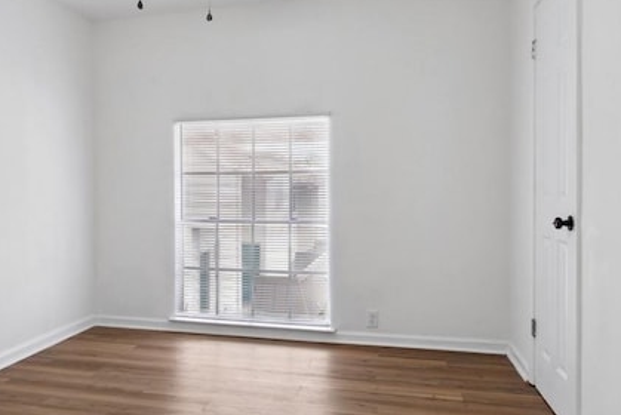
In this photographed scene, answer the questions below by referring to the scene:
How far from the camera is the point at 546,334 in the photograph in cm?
304

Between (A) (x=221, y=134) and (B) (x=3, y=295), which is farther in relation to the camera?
(A) (x=221, y=134)

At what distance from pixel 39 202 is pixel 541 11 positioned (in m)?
3.67

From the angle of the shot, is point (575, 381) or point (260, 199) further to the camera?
point (260, 199)

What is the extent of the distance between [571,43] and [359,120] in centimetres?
176

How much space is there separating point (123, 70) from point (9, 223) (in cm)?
171

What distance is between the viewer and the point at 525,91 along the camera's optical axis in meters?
3.44

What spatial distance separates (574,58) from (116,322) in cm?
399

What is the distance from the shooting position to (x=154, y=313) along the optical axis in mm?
4456

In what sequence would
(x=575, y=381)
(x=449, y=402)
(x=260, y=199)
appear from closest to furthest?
(x=575, y=381) → (x=449, y=402) → (x=260, y=199)

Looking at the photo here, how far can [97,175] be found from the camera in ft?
14.8

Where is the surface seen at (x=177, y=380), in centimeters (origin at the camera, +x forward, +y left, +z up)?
(325, 86, -110)

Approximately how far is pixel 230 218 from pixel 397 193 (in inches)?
55.4

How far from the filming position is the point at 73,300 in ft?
13.9

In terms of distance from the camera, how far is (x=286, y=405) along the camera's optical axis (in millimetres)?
2918

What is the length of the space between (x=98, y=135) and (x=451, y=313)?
11.0ft

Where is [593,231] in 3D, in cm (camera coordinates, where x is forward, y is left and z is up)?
(231, -119, -10)

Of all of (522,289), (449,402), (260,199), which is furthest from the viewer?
(260,199)

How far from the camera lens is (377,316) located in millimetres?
4112

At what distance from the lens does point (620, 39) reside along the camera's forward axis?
204 centimetres

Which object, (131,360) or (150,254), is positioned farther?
(150,254)

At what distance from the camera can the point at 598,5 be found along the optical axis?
224 cm

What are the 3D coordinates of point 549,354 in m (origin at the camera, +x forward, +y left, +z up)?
(2.99, -1.29, -0.80)
